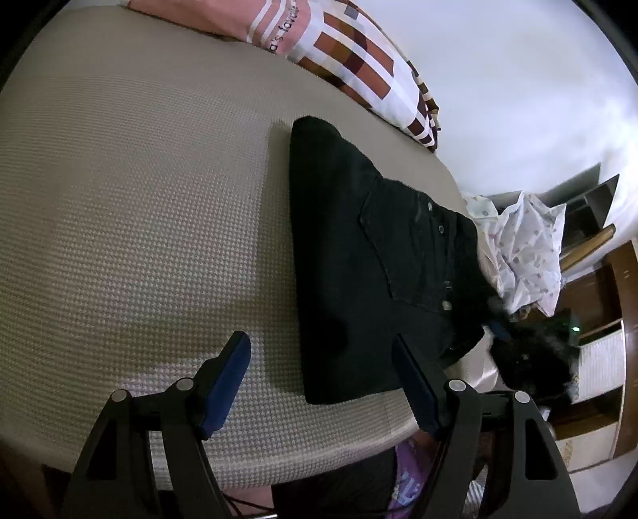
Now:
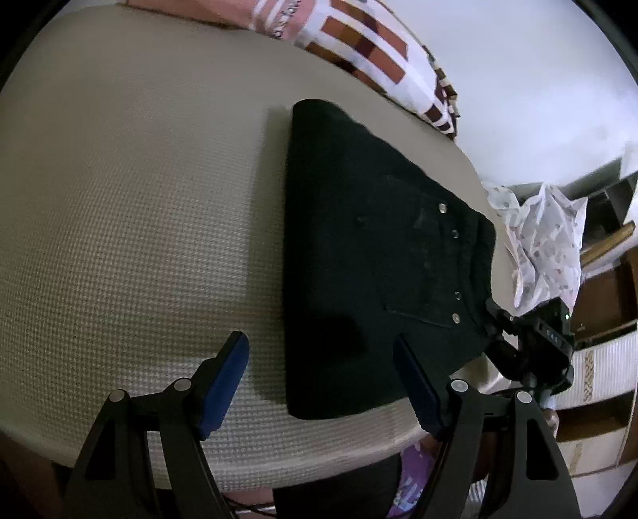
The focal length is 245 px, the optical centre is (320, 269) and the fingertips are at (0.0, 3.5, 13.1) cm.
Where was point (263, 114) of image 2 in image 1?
[265, 128]
